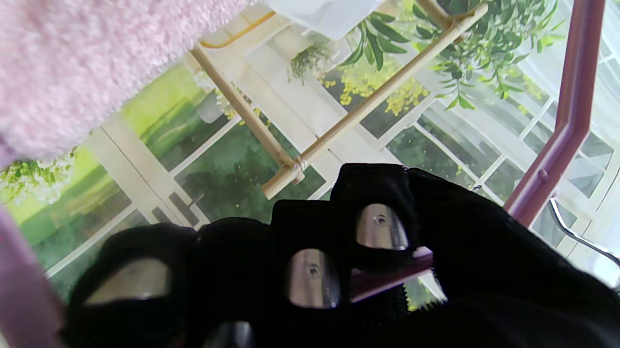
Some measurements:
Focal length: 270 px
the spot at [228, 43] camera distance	551 millimetres
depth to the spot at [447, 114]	560 millimetres
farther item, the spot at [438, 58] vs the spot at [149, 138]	The spot at [438, 58]
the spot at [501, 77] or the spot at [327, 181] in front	The spot at [327, 181]
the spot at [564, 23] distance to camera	589 millimetres
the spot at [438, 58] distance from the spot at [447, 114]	140 millimetres
